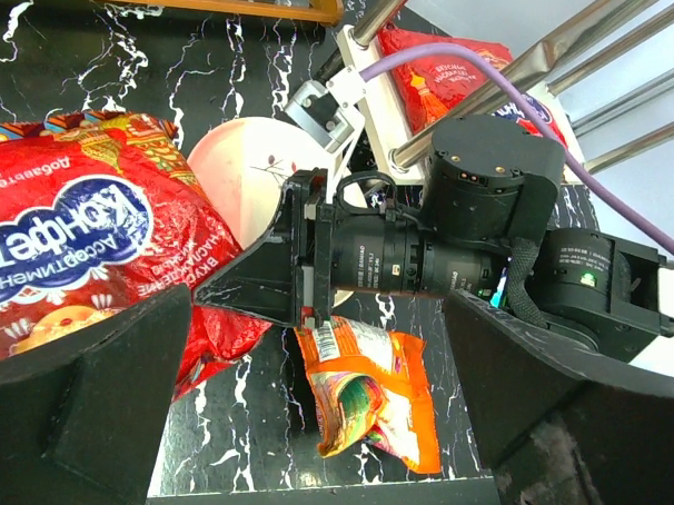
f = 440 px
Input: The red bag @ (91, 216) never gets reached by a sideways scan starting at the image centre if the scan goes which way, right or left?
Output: Right.
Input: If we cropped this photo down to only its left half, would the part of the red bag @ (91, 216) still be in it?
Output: Yes.
